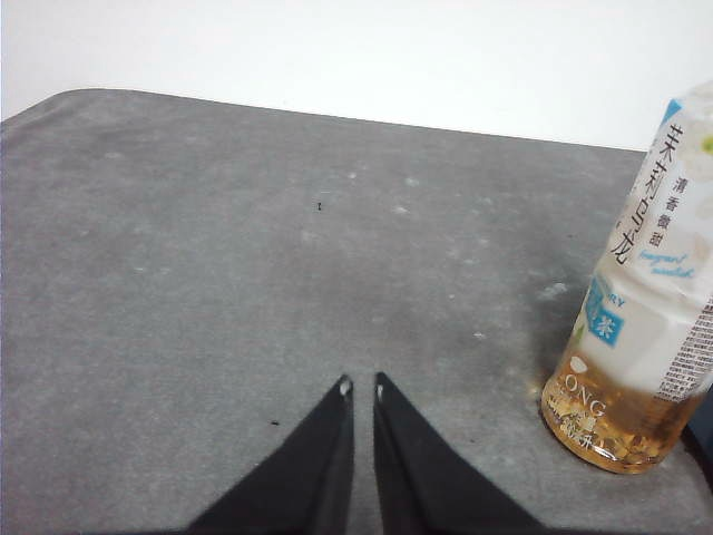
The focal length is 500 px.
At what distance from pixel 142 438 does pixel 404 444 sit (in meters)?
0.196

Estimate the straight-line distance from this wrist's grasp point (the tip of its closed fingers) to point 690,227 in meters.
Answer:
0.152

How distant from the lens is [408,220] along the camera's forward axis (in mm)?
459

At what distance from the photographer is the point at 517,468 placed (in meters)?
0.250

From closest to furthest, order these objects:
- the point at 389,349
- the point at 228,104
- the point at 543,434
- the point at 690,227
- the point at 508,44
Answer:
the point at 690,227 → the point at 543,434 → the point at 389,349 → the point at 508,44 → the point at 228,104

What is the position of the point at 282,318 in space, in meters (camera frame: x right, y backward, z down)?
(-0.053, -0.324, 0.032)

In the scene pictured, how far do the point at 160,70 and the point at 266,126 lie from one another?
0.549 feet

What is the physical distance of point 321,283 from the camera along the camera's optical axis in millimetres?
361

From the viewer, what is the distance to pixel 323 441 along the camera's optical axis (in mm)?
89

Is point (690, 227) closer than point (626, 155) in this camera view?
Yes

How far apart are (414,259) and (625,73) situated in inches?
18.16

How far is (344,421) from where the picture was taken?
0.098m

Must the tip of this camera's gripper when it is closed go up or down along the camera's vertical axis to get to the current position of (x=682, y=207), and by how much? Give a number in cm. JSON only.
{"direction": "up", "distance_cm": 5.3}

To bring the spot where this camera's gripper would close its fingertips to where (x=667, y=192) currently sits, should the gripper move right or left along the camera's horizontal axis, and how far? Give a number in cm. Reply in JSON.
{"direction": "right", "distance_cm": 12.1}

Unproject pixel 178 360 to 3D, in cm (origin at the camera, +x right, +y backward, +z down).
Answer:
(-10.4, -28.4, 5.2)

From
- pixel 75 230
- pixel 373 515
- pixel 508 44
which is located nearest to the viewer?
pixel 373 515

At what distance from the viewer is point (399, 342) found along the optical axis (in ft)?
1.042

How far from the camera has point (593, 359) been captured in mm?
246

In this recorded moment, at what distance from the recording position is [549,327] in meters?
0.349

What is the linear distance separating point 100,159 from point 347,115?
1.055 ft

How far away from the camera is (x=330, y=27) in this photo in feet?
2.057

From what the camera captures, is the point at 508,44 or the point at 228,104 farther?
the point at 228,104

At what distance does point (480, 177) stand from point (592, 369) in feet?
1.152

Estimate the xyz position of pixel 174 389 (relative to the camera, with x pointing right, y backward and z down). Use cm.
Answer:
(-10.0, -26.6, 6.4)

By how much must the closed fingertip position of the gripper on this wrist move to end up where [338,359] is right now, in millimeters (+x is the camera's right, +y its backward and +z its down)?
(-17, -176, 24)

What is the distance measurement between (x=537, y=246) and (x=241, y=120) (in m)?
0.392
